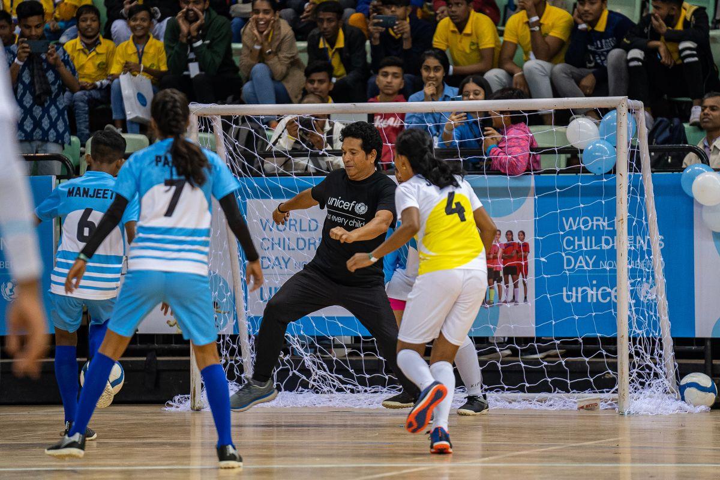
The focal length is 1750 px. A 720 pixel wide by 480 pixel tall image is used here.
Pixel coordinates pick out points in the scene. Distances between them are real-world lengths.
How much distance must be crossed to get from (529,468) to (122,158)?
16.2 ft

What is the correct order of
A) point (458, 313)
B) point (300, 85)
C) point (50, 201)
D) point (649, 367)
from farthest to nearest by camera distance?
point (300, 85) → point (649, 367) → point (50, 201) → point (458, 313)

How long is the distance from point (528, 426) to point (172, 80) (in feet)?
32.3

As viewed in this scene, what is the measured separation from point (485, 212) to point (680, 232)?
17.9 ft

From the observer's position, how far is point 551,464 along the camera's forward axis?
30.1ft

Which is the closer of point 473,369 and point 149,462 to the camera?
point 149,462

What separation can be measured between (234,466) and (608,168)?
7651 mm

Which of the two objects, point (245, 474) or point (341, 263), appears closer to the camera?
point (245, 474)

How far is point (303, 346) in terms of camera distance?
56.1ft

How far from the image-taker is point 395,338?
1288 cm

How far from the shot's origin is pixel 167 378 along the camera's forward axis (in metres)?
17.3

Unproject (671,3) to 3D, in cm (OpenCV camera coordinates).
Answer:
(349, -265, 1956)

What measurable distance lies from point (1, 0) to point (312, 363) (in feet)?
32.8

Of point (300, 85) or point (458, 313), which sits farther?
point (300, 85)

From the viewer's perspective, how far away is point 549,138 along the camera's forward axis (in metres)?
18.2

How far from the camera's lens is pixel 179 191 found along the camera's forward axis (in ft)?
29.8

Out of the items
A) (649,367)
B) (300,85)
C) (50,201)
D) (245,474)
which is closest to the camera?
(245,474)

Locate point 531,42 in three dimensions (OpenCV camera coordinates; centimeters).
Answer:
(199, -230, 2036)

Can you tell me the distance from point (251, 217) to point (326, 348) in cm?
152

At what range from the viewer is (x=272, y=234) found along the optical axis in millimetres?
16750

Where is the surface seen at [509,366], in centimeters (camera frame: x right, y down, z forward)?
(142, 120, 1659)

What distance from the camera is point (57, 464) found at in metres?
9.47

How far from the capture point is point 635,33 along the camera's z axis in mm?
19797
